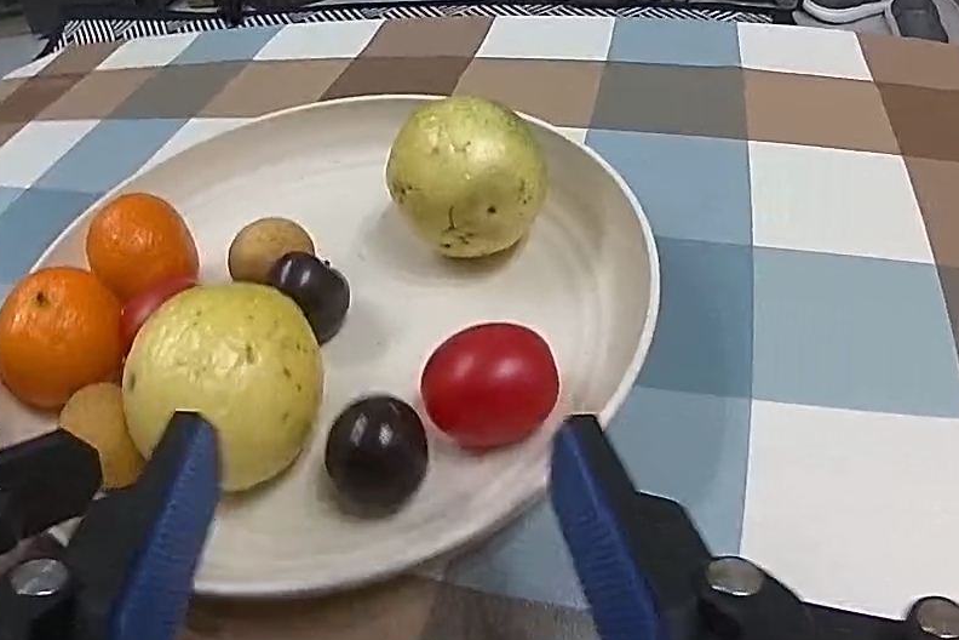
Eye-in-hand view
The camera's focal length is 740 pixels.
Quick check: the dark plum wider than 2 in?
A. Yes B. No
B. No
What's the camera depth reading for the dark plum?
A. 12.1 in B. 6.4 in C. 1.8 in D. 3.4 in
B. 6.4 in
